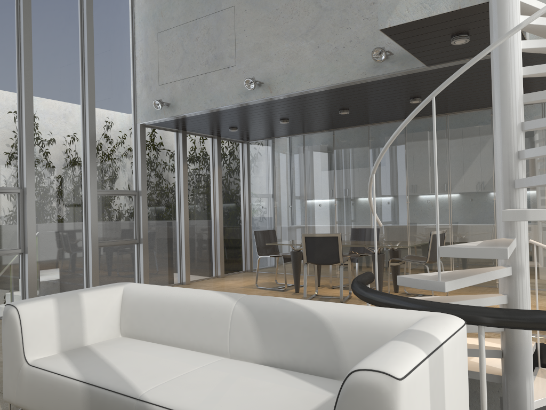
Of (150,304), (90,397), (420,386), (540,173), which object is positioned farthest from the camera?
(540,173)

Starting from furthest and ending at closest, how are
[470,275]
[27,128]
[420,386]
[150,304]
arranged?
[27,128] → [150,304] → [470,275] → [420,386]

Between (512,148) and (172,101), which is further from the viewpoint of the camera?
(172,101)

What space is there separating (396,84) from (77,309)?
14.0ft

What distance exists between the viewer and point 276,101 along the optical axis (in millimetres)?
6288

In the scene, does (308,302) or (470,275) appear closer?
(308,302)

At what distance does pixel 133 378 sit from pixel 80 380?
0.31 meters

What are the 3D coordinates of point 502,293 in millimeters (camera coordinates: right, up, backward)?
(1621, -627, -3339)

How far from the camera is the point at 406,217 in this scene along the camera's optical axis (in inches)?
308

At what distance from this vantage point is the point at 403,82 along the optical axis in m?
5.53

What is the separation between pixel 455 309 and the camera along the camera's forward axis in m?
2.52

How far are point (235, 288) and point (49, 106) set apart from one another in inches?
152

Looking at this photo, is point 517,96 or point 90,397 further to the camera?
point 517,96

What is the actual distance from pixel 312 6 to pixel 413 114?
3.43 m

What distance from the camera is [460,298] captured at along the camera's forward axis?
324cm

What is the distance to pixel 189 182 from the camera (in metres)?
8.55

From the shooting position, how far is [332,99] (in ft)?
20.5

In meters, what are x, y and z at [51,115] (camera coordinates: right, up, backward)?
(-3.02, 1.22, -6.46)

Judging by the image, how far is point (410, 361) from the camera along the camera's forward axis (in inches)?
64.4

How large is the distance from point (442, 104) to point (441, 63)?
2.09m

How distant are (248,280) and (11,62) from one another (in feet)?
16.4

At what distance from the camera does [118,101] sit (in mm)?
7352

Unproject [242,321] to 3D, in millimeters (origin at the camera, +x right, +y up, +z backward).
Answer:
(-179, -678, -2762)
